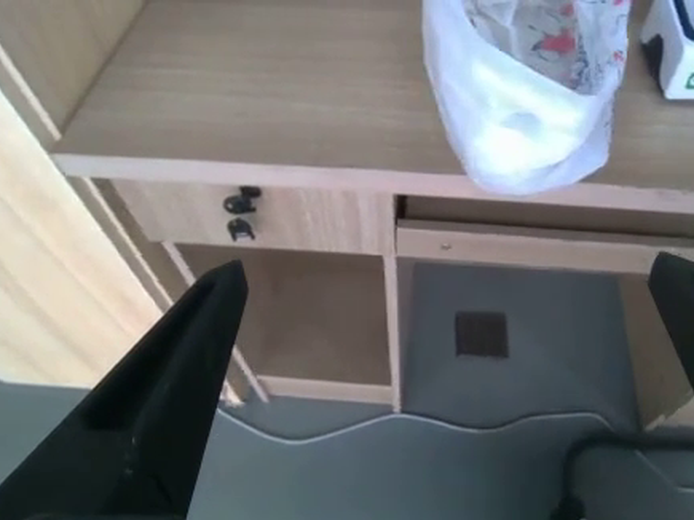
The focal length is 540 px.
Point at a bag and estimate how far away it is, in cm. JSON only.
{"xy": [525, 80], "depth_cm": 38.0}
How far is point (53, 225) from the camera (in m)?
0.61
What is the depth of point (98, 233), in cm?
61.5
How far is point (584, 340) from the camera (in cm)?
119.9
